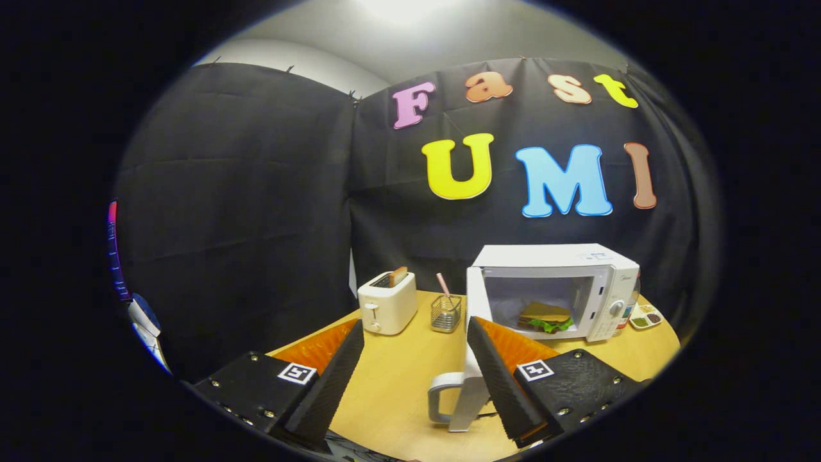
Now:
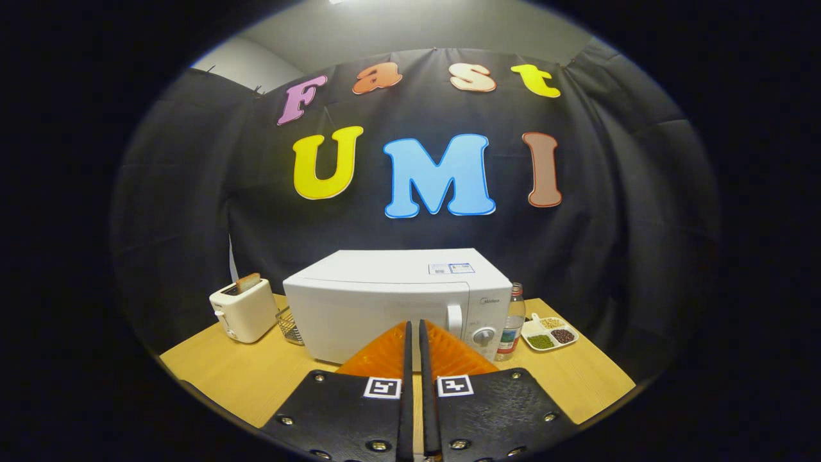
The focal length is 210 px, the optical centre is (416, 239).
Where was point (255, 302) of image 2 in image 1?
[405, 294]
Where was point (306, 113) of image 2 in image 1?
[425, 118]
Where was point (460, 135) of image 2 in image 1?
[578, 145]
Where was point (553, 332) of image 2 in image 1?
[648, 315]
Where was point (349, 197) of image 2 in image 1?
[483, 198]
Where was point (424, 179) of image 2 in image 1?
[555, 184]
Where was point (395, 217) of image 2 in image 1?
[531, 217]
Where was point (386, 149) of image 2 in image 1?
[518, 155]
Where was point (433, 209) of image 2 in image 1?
[564, 210]
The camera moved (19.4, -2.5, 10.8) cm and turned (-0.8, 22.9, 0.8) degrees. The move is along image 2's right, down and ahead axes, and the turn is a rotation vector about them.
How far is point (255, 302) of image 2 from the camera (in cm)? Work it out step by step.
In image 1: (405, 294)
Lens distortion: too large to triangulate
Estimated depth: about 44.2 cm
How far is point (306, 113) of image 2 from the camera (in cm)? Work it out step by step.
In image 1: (425, 118)
Lens distortion: too large to triangulate
Estimated depth: about 68.1 cm
